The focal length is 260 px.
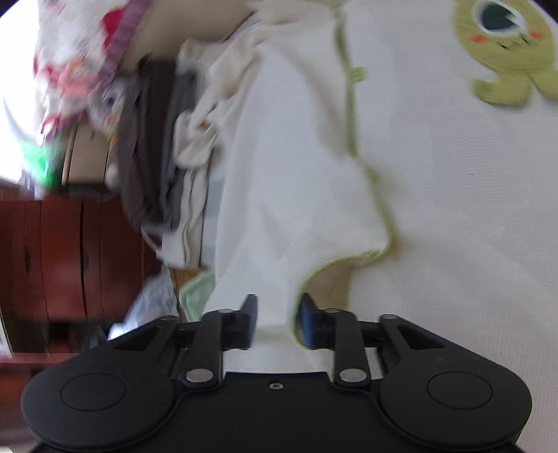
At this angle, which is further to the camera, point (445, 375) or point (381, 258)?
point (381, 258)

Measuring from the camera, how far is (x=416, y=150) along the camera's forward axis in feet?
0.56

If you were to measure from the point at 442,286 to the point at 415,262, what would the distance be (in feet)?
0.10

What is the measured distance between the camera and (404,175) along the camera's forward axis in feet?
0.60

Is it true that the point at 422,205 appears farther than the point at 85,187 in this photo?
No

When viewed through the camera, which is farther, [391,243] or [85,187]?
[85,187]

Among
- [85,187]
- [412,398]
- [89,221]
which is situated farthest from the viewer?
[85,187]

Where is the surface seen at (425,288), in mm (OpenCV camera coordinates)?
(111, 34, 166)

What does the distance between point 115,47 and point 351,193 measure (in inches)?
28.09

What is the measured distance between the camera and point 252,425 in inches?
1.67

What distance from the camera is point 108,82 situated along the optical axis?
57.1 centimetres

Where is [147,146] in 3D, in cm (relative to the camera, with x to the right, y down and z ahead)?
(-23.9, -18.0, 42.1)

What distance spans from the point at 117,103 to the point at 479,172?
0.87 metres

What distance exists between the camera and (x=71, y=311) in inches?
21.83

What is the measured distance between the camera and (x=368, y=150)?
209 millimetres

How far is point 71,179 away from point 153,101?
585 millimetres

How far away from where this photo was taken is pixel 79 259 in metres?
0.57

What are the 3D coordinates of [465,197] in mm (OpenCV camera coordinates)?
(132, -31, 142)

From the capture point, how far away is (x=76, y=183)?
2.391 feet

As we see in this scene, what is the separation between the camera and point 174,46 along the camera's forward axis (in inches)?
19.38

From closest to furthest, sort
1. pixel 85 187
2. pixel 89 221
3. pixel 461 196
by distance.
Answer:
pixel 461 196 < pixel 89 221 < pixel 85 187

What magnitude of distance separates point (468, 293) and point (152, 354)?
18.4 centimetres

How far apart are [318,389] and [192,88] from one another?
585mm
